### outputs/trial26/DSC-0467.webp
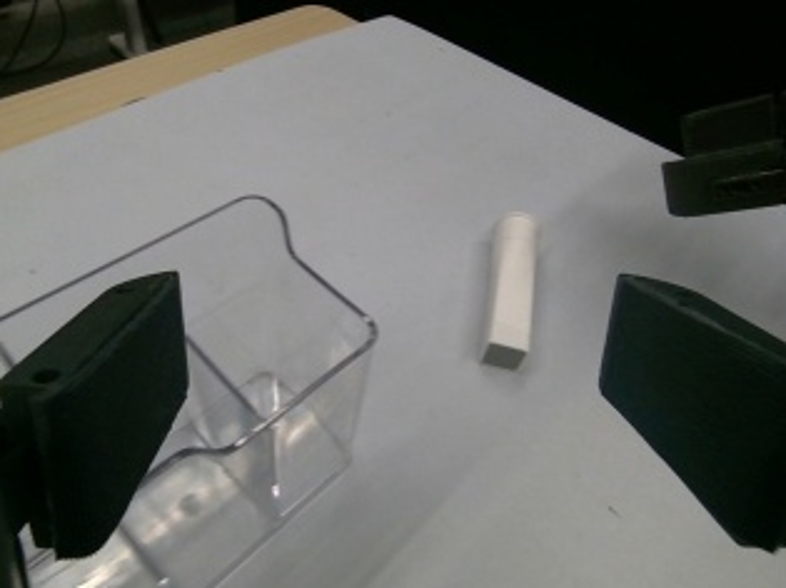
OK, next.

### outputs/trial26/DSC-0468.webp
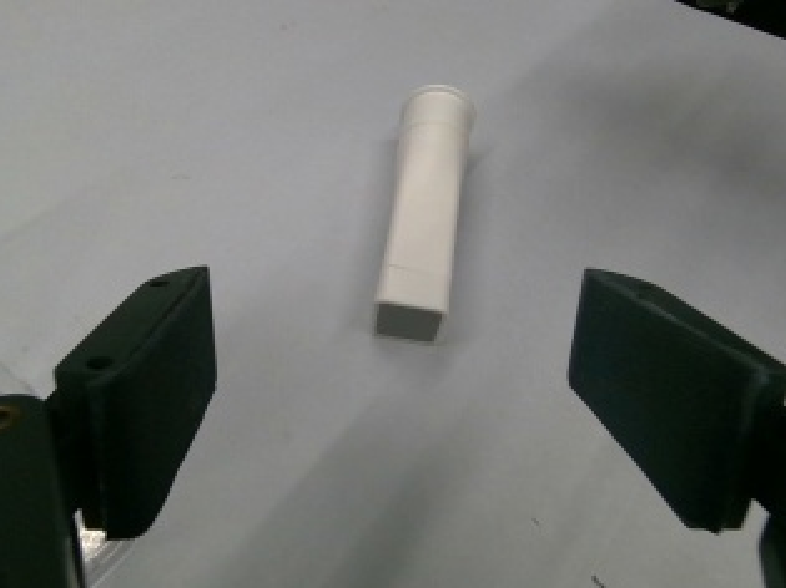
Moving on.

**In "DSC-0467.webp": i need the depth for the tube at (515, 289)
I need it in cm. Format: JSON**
{"result_cm": 26.8}

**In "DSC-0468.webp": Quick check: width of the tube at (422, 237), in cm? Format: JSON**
{"result_cm": 2.0}

